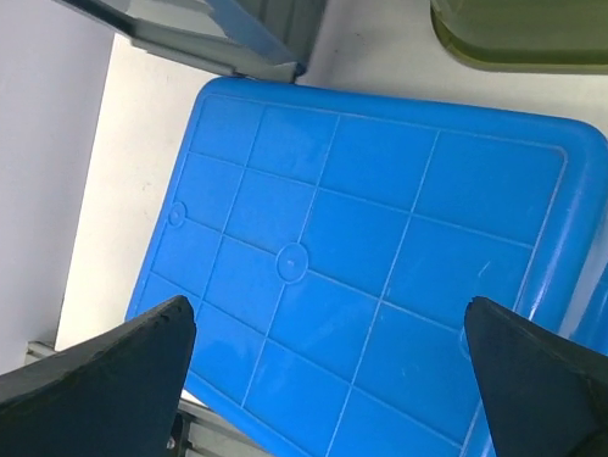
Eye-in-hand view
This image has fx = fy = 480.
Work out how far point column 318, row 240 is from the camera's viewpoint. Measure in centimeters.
31.3 centimeters
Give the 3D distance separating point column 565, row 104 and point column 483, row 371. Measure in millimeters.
303 millimeters
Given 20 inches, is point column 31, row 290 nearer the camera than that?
nope
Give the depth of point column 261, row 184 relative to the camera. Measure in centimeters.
35.5 centimeters
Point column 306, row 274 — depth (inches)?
12.3 inches
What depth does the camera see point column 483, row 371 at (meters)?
0.129 meters
